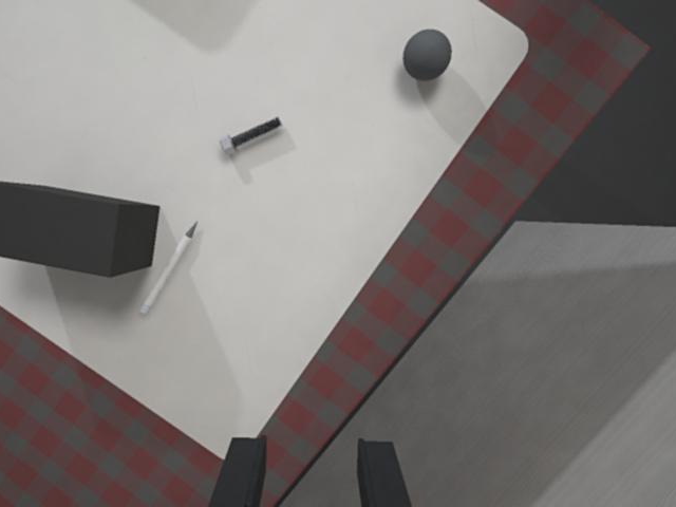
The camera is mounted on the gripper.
I'd like the distance from the camera to the spot at pixel <304, 242>. Answer in mm.
Answer:
Around 403 mm
what is distance between the bolt at <247, 135> and the spot at pixel <267, 238>
Answer in mm.
Answer:
Around 95 mm
Estimate how far from the lens the pen at <168, 270> is. Answer in mm.
Answer:
Around 399 mm
Tell me whether the bolt at <247, 135> is closer to the camera than the spot at pixel <541, 467>. Answer yes or no.
Answer:
Yes
The spot at pixel <267, 238> or the box at <64, 228>: which one is nearer the camera?
Answer:
The box at <64, 228>
How far away does the ball at <427, 55> sit from the point where this was shot (mm)?
Answer:
Around 351 mm
what is distance between the box at <64, 228> and the ball at <427, 55>
Answer in mm.
Answer:
Around 318 mm
